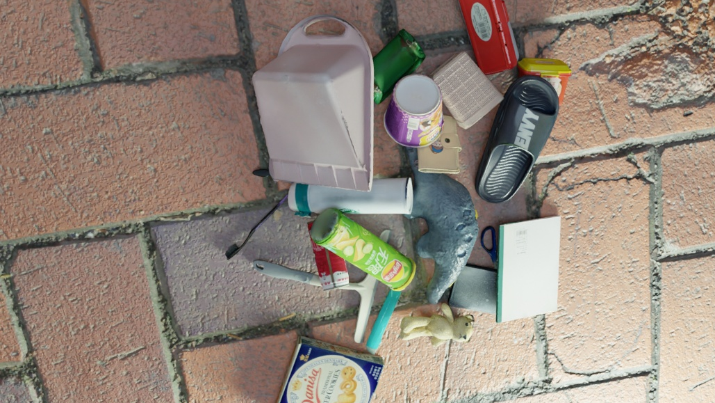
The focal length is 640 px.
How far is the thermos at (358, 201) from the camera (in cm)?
116.6
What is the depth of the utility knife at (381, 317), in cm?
129.7
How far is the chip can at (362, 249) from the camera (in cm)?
118.1
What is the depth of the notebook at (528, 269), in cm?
129.7
